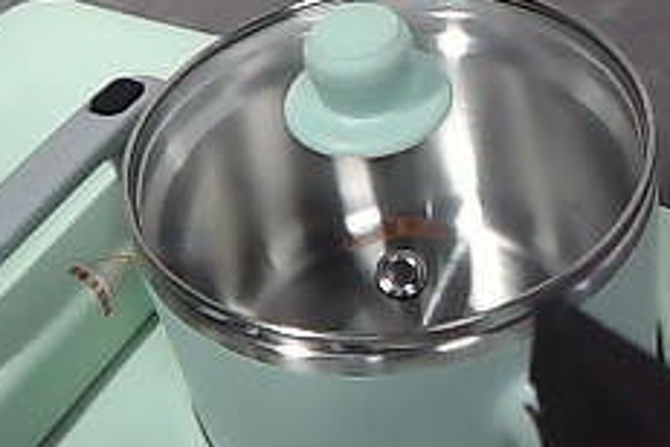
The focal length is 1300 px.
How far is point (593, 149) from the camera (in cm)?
38.5
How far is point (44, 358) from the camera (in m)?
0.439
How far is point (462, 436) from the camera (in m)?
0.347
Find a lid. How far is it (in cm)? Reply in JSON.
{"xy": [442, 166], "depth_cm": 41.3}
